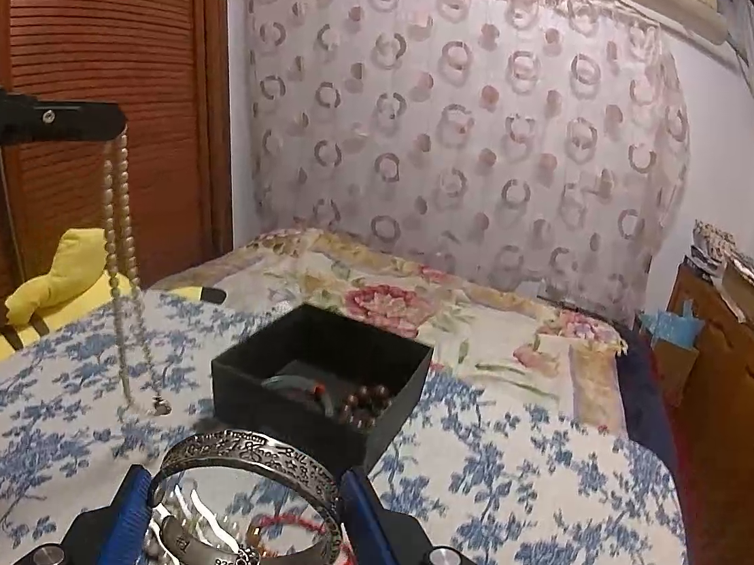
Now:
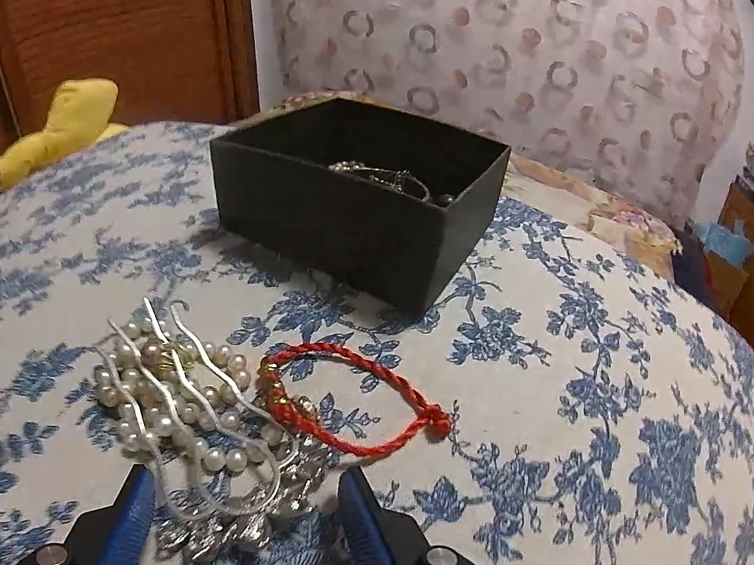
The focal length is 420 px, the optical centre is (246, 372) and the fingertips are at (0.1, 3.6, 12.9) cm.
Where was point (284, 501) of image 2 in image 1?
out of view
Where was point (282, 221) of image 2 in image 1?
[261, 425]
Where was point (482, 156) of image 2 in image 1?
[411, 357]
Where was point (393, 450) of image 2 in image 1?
out of view
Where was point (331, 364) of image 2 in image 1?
[293, 527]
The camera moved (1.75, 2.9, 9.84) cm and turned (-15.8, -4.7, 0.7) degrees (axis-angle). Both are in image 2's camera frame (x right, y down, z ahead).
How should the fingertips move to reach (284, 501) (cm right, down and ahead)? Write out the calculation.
Match in image 1: out of view, so can't triangulate
Estimated depth ≈ 12.5 cm
Right of the camera ≈ 1.2 cm
Down from the camera ≈ 4.0 cm
Offset = (right, down, depth) - fingertips = (1.2, 4.0, 12.5) - (0.1, 3.6, 12.9) = (1.1, 0.4, -0.4) cm
Is that point where the fingertips would close? yes
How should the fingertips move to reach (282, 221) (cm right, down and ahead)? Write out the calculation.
Match in image 1: (261, 425)
Lens distortion: too large to triangulate
Estimated depth ≈ 19.8 cm
Right of the camera ≈ 1.8 cm
Down from the camera ≈ -7.5 cm
Offset = (right, down, depth) - fingertips = (1.8, -7.5, 19.8) - (0.1, 3.6, 12.9) = (1.7, -11.1, 6.9) cm
Is that point where the fingertips would close? no
